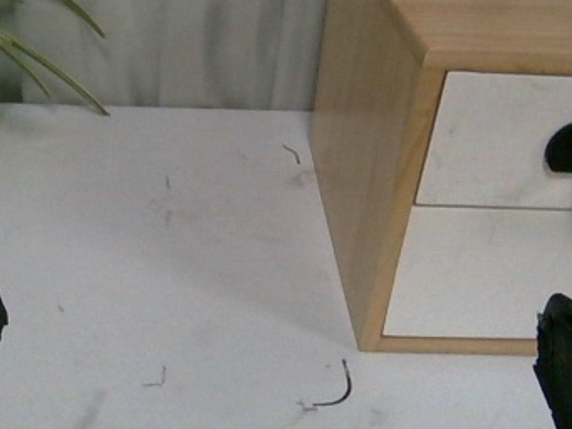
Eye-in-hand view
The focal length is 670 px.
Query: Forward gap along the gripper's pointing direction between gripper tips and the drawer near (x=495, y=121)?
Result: 21.9 centimetres
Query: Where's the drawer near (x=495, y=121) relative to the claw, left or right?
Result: Right
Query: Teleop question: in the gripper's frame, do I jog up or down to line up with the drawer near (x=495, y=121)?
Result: Down
